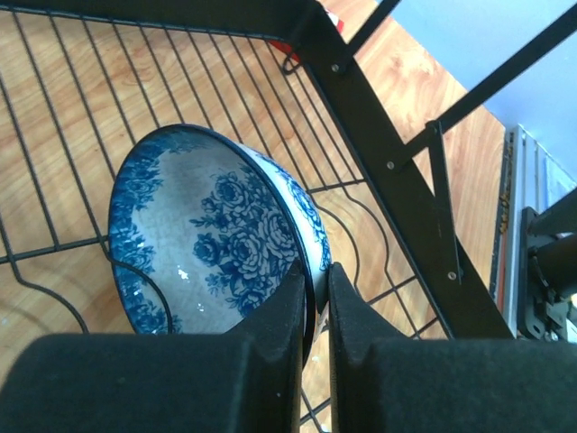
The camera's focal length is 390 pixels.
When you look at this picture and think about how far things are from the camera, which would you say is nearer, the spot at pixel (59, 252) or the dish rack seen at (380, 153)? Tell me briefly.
Looks like the spot at pixel (59, 252).
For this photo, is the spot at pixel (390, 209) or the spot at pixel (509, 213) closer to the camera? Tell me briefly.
Looks like the spot at pixel (390, 209).
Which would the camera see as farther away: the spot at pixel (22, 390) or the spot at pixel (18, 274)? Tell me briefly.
Looks like the spot at pixel (18, 274).
